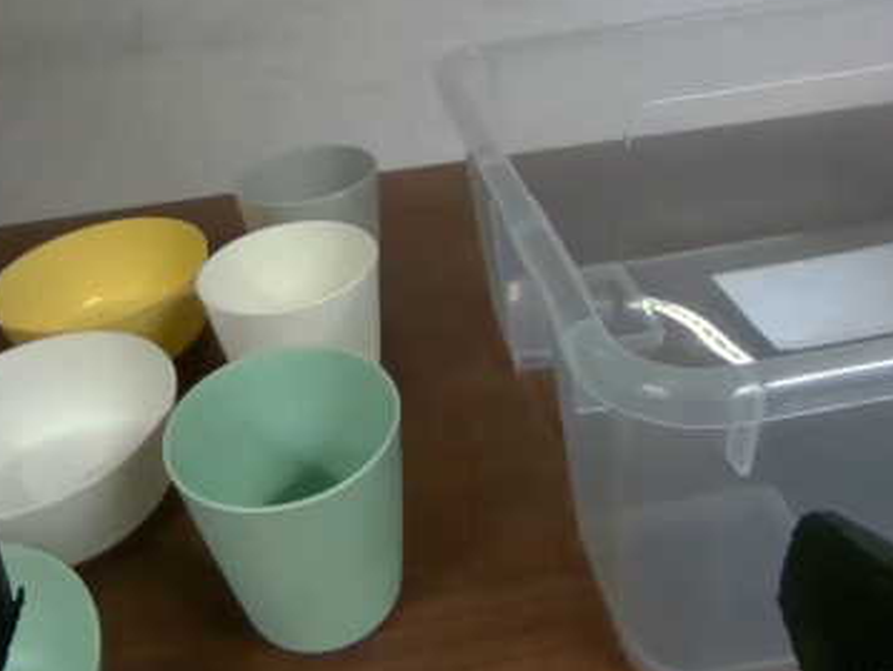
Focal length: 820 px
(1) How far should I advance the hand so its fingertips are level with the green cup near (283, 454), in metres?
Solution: 0.17 m
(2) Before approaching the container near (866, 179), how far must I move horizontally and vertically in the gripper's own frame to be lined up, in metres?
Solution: 0.25 m right; 0.08 m down
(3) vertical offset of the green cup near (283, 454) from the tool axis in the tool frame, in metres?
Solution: 0.12 m down
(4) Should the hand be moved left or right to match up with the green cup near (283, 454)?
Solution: left
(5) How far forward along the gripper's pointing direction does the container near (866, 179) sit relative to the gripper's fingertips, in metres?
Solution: 0.35 m
